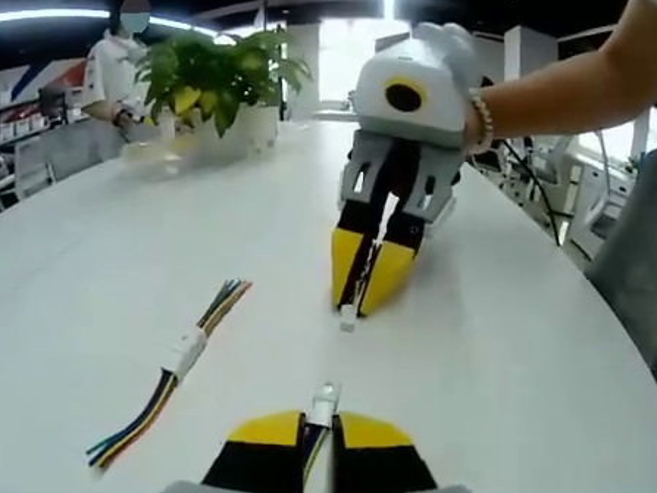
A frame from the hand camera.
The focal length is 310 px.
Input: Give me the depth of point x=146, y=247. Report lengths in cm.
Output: 27.0 cm
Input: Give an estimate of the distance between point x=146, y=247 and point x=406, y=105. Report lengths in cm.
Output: 26.2 cm
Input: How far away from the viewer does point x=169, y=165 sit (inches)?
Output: 23.2 in
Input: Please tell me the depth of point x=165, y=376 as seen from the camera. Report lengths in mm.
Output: 132 mm
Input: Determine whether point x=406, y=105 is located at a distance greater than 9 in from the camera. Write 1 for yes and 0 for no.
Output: 0
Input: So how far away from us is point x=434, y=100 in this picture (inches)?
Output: 6.6 in
